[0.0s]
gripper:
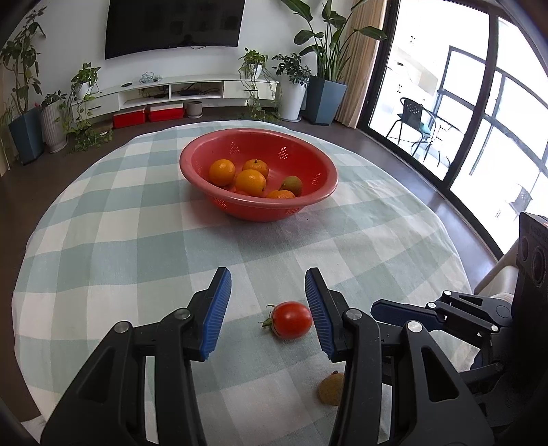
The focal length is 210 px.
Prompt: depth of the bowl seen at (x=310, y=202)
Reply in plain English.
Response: The bowl seen at (x=310, y=202) has a depth from the camera of 19.7 cm.

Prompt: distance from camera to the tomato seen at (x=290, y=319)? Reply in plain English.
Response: The distance from the camera to the tomato seen at (x=290, y=319) is 14.1 cm.

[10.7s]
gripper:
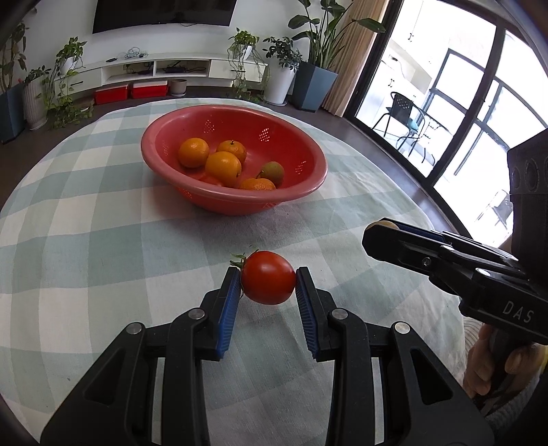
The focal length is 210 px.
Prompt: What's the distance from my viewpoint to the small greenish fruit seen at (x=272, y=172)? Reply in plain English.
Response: Measured from the camera, the small greenish fruit seen at (x=272, y=172) is 23.7 cm away.

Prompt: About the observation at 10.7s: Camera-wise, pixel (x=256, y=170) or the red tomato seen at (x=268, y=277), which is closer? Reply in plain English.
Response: Of pixel (x=256, y=170) and the red tomato seen at (x=268, y=277), nearest the camera position is the red tomato seen at (x=268, y=277).

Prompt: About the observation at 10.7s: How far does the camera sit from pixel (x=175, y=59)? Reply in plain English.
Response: Pixel (x=175, y=59) has a depth from the camera of 127.6 cm.

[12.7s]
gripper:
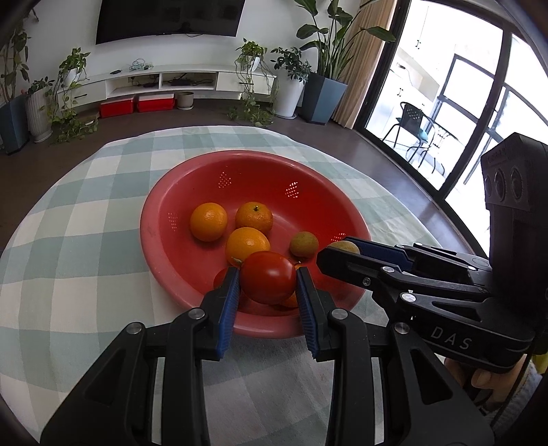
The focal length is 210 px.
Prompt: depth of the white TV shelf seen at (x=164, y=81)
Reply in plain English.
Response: The camera depth at the white TV shelf seen at (x=164, y=81) is 145.8 cm.

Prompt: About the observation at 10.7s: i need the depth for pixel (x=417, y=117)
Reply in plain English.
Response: The distance from the camera to pixel (x=417, y=117) is 197.1 cm.

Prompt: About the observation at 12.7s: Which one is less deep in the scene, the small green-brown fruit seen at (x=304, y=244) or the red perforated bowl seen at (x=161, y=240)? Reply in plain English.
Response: In the comparison between the small green-brown fruit seen at (x=304, y=244) and the red perforated bowl seen at (x=161, y=240), the closer to the camera is the red perforated bowl.

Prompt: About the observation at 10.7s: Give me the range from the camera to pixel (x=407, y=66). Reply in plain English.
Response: Measured from the camera, pixel (x=407, y=66) is 207.9 cm away.

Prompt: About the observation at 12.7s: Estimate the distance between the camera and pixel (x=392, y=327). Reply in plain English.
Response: From the lens, pixel (x=392, y=327) is about 6.4 cm away.

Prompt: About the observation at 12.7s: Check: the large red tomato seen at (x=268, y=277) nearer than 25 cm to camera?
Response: Yes

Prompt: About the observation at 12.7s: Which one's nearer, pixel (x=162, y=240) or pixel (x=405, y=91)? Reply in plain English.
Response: For pixel (x=162, y=240) versus pixel (x=405, y=91), closer to the camera is pixel (x=162, y=240).

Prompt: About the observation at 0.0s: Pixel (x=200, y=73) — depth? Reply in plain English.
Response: In camera coordinates, pixel (x=200, y=73) has a depth of 167.9 cm.

